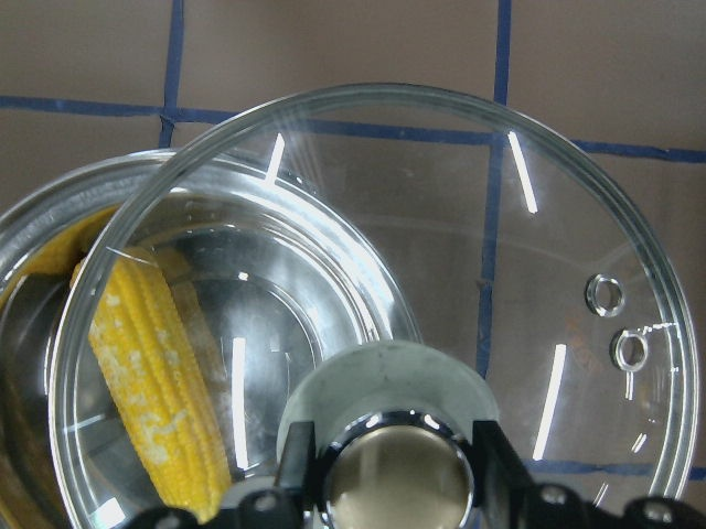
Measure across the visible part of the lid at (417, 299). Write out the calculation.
True span ≈ 22.5 cm
Opposite edges: (66, 310), (680, 292)
Span in pixels = sqrt((680 - 66)^2 + (310 - 292)^2) = 614 px
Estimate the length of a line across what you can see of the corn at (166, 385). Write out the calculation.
True span ≈ 4.6 cm
Opposite edges: (117, 405), (200, 373)
Span in pixels = sqrt((200 - 117)^2 + (405 - 373)^2) = 89 px
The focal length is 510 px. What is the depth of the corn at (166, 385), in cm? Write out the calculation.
Distance = focal length * true span / span in pixels = 510 * 4.6 / 89 = 26.4 cm
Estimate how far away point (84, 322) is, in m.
0.189
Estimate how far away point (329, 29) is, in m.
0.373
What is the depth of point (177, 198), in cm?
23.1
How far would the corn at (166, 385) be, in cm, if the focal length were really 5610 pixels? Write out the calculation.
Distance = focal length * true span / span in pixels = 5610 * 4.6 / 89 = 290.0 cm
